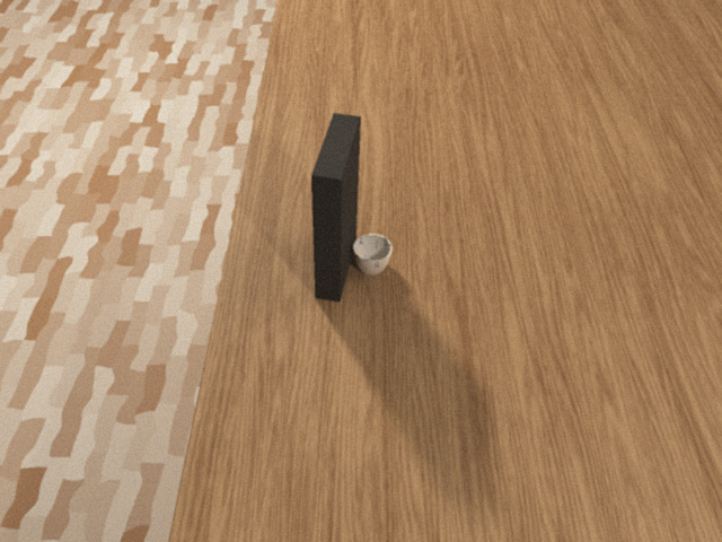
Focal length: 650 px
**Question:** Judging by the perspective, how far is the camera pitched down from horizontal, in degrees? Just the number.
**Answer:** 48

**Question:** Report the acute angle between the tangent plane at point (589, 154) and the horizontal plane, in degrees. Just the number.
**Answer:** 0

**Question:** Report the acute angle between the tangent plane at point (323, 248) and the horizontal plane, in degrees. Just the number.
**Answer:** 90

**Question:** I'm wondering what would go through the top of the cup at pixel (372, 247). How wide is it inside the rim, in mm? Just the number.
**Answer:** 49

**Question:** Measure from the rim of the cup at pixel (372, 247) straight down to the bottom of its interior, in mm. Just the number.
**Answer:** 33

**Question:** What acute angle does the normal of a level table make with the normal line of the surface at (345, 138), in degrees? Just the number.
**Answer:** 0

